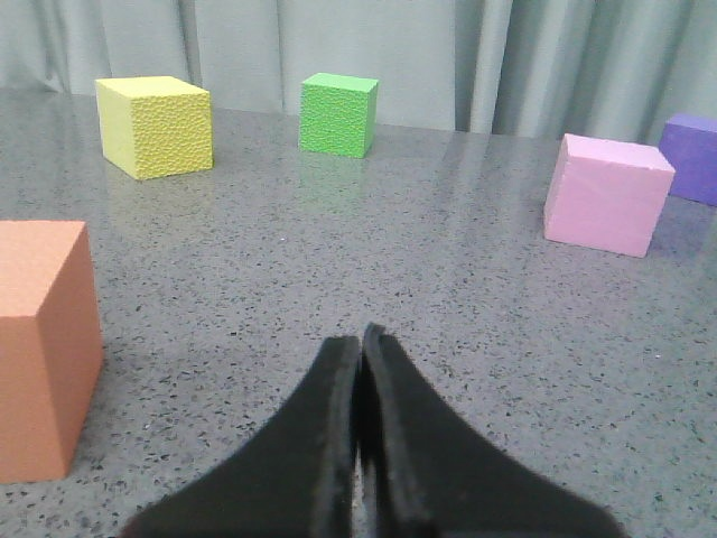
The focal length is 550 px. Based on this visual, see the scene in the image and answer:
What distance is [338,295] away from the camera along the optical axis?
0.283 meters

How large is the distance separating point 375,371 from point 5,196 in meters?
0.349

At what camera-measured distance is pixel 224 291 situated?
277mm

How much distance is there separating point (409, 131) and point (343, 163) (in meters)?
0.151

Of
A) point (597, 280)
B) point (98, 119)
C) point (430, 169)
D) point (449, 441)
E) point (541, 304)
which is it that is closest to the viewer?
point (449, 441)

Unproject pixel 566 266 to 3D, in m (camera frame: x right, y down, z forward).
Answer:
(0.127, 0.014, 0.339)

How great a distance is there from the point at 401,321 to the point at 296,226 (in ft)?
0.382

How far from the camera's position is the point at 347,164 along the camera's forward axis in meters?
0.481

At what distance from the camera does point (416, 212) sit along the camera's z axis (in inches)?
15.55

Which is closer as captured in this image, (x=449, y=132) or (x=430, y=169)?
(x=430, y=169)

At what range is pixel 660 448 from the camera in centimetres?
20.8

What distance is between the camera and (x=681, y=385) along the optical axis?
244mm

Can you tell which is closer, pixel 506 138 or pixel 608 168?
pixel 608 168

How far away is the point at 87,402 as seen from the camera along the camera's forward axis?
0.651 ft

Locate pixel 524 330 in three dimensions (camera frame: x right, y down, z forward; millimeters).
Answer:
(81, 42, 271)

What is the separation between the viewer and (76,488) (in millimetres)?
170

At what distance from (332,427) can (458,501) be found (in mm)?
23

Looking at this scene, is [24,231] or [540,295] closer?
[24,231]

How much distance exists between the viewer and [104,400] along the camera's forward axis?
0.666 ft

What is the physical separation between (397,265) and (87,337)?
0.561ft

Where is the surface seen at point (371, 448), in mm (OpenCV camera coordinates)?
(2, 35, 94)

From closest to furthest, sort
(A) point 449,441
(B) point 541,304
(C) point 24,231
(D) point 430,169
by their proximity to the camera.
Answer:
(A) point 449,441, (C) point 24,231, (B) point 541,304, (D) point 430,169

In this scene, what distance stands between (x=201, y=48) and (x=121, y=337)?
1.457 ft
